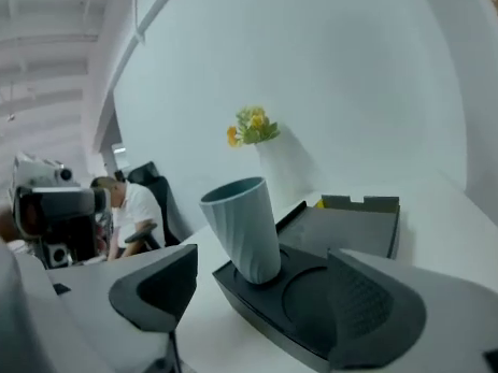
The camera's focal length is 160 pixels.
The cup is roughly 62 millimeters across.
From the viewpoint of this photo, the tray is 245 millimeters away.
